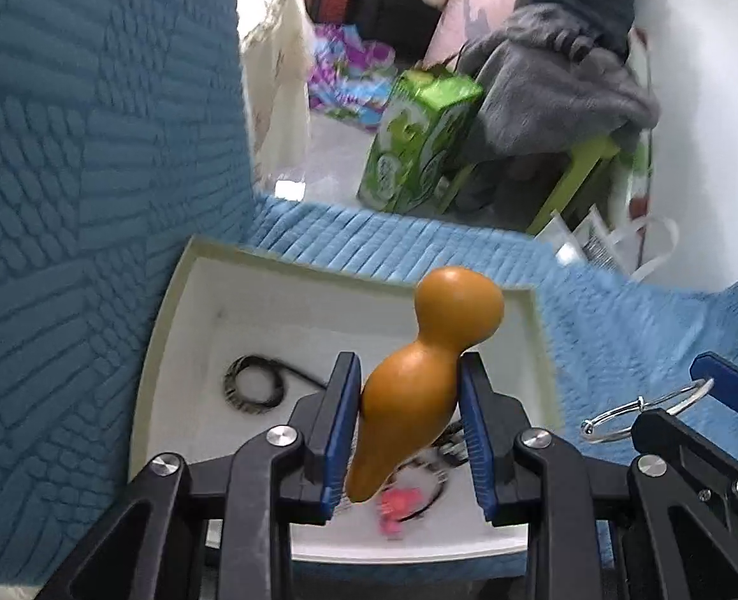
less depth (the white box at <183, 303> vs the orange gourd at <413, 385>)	The orange gourd.
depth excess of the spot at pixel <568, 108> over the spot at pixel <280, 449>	47.6 centimetres.
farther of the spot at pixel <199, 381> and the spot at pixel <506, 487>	The spot at pixel <199, 381>.
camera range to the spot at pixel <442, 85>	68.9 centimetres.
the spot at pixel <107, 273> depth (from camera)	15.2 centimetres.
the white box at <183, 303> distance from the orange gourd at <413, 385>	18.2 centimetres.
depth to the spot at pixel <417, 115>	68.0 centimetres.
